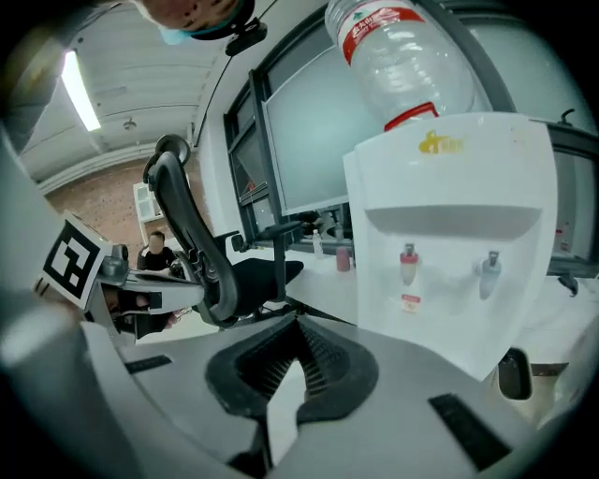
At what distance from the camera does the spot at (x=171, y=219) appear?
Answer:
Estimated at 0.567 m.
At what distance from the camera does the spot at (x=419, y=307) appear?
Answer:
Estimated at 0.189 m.
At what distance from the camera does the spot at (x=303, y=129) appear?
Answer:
Estimated at 0.911 m.
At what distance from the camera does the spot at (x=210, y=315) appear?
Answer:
Estimated at 0.480 m.
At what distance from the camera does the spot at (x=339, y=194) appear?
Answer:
Estimated at 0.925 m.
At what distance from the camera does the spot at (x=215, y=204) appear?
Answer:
Estimated at 1.945 m.
